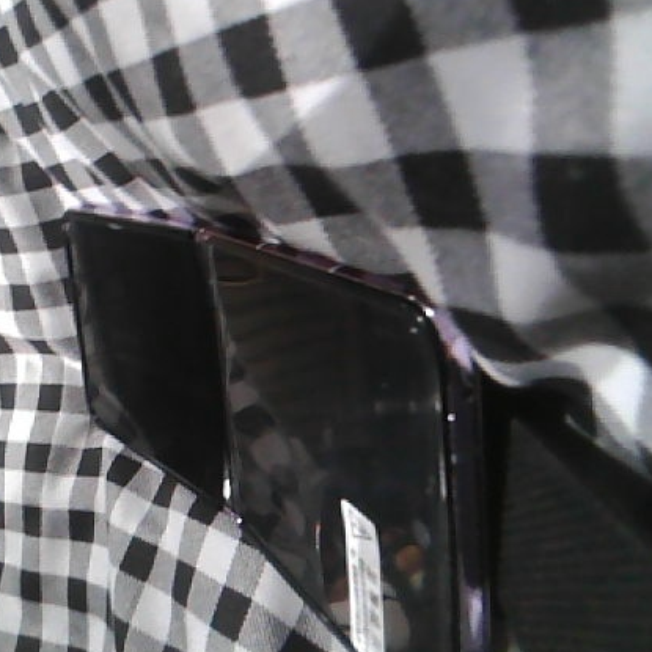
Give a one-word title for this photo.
Gingham

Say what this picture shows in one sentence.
A glossy black object with a flat, reflective surface is partly covered by black and white checked cloth.

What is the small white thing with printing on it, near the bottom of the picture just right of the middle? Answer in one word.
Label

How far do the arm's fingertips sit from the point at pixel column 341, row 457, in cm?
It measures 2.4 centimeters.

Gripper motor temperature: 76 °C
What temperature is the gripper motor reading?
The gripper motor is reading 76 °C.

